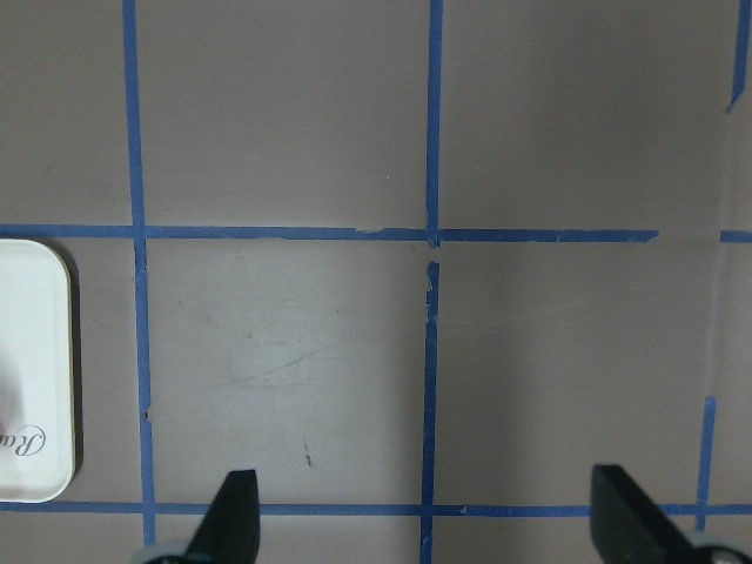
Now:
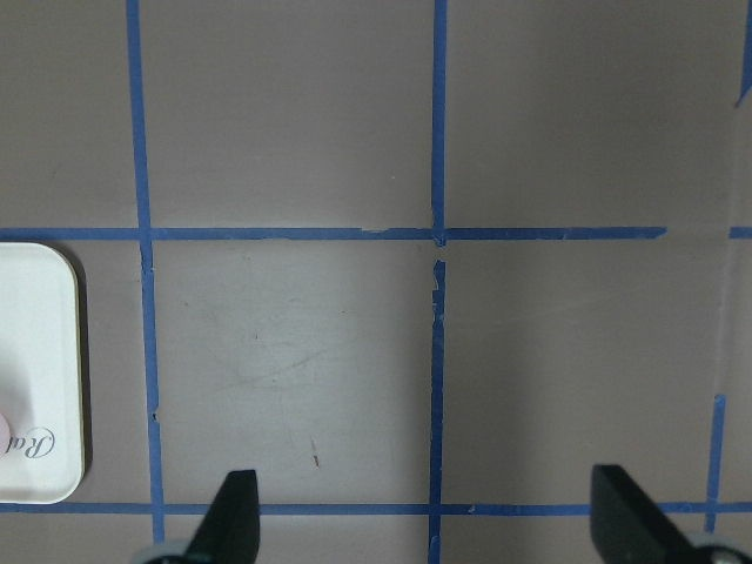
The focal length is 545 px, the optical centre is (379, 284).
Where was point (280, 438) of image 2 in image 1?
[272, 438]
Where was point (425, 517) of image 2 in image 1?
[417, 518]
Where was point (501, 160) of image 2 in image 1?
[495, 162]
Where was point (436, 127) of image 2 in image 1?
[431, 128]
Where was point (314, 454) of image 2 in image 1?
[306, 453]
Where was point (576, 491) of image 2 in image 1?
[568, 493]
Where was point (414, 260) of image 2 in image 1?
[407, 261]
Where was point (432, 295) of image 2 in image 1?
[426, 296]
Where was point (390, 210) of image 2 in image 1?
[385, 211]
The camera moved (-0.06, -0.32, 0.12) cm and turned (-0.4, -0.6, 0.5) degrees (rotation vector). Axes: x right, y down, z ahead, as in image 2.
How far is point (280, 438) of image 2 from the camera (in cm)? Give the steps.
Same point in image 1: (272, 438)
Lens distortion: small
With the camera's turn undone = (272, 438) rotated by (0.4, 0.6, -0.5) degrees = (279, 434)
Disparity in y = 434 - 438 = -4 px, too small to triangulate
Depth by eye ≈ 47.0 cm
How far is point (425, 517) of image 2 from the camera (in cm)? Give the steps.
Same point in image 1: (417, 518)
Lens distortion: small
With the camera's turn undone = (417, 518) rotated by (0.4, 0.6, -0.5) degrees = (425, 513)
Disparity in y = 513 - 517 = -4 px, too small to triangulate
Depth by eye ≈ 47.9 cm
